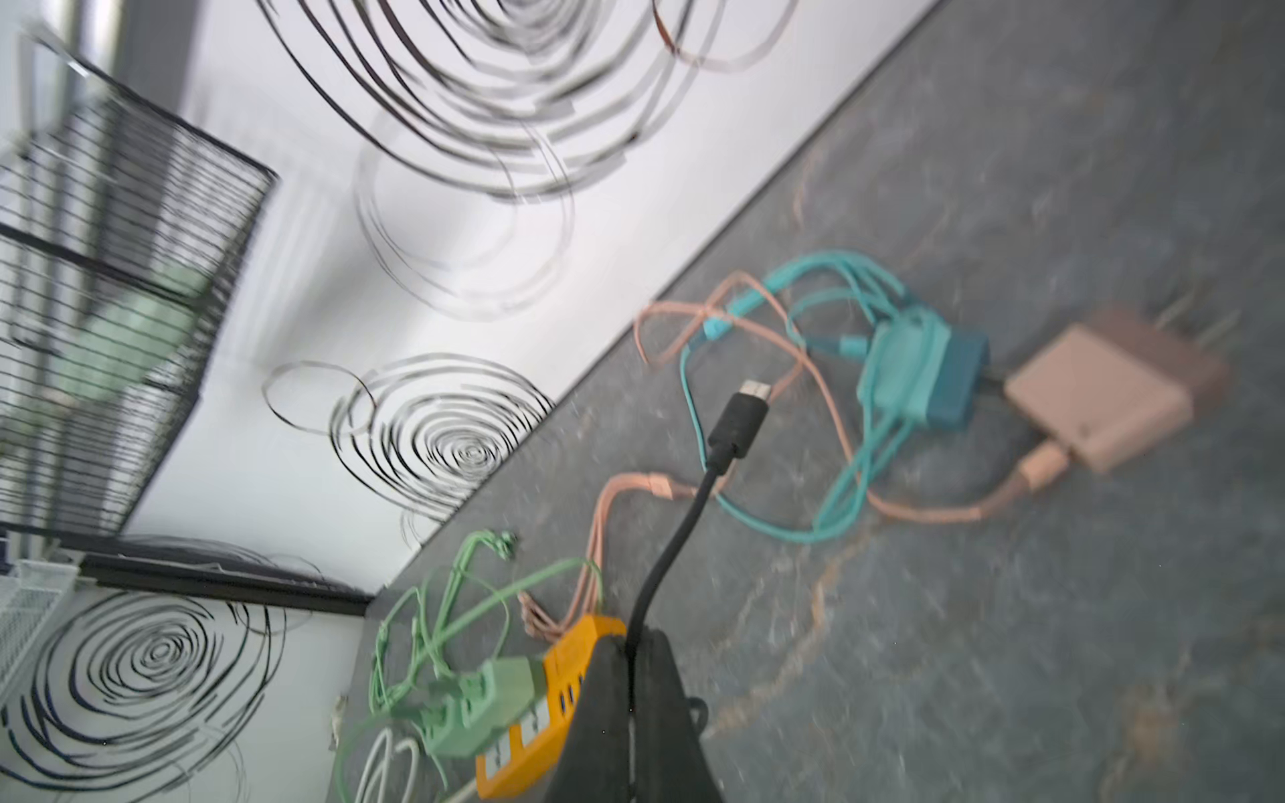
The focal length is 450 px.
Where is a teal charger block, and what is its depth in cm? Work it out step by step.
Location: (944, 377)
Edges: (908, 419), (940, 319)
Apparent size = √((940 - 908)² + (419 - 319)²) = 105 px
Physical size ≈ 4.7 cm
Distance = focal length × physical size / apparent size = 450 × 4.7 / 105 = 20.1 cm
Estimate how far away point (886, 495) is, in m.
0.230
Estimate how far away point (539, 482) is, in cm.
49.8
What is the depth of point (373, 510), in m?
0.696
